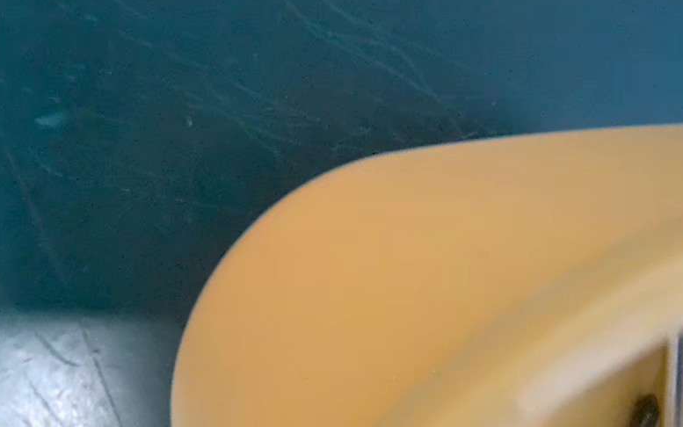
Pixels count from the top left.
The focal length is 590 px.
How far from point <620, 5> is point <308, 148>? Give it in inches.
3.2 inches

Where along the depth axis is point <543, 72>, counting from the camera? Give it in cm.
15.0 centimeters

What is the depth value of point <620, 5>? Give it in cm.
15.4 centimeters

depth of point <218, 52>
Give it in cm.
11.5 centimeters

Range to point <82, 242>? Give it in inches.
4.5 inches

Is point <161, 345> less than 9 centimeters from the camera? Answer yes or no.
No

